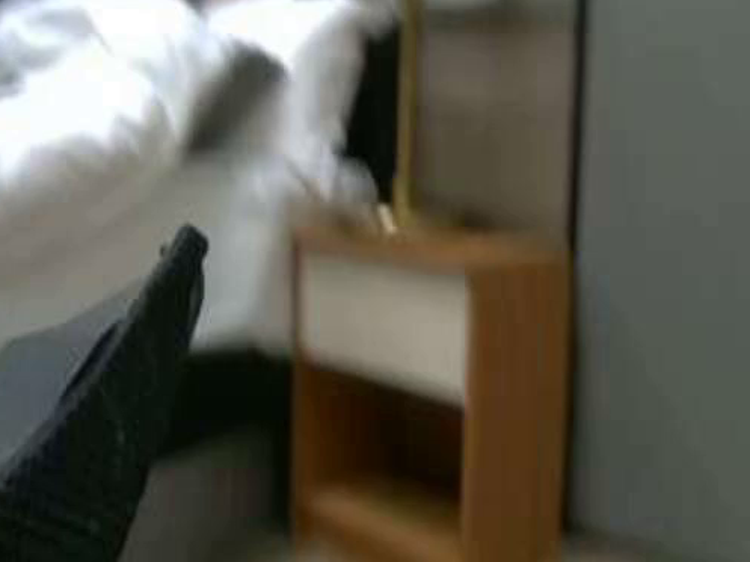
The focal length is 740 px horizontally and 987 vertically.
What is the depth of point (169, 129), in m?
1.025
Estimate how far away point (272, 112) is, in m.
1.335
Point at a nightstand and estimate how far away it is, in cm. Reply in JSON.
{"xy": [432, 337], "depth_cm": 112.0}
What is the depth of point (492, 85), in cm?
142.2
